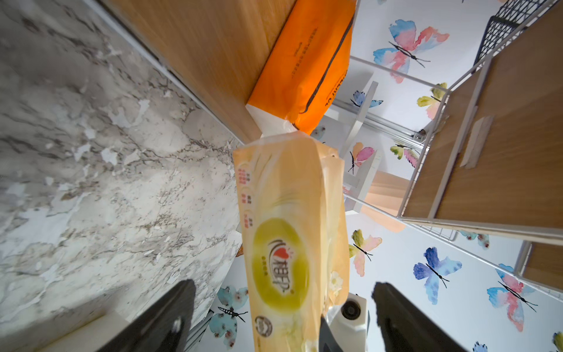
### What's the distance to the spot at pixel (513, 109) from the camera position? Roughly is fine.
I'd estimate 6 in.

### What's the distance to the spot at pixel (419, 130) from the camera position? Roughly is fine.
I'd estimate 25 in.

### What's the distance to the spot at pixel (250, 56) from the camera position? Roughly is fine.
I'd estimate 8 in.

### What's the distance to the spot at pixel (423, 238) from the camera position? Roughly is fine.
I'd estimate 23 in.

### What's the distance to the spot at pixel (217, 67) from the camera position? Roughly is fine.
I'd estimate 6 in.

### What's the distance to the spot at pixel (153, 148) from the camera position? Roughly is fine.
I'd estimate 6 in.

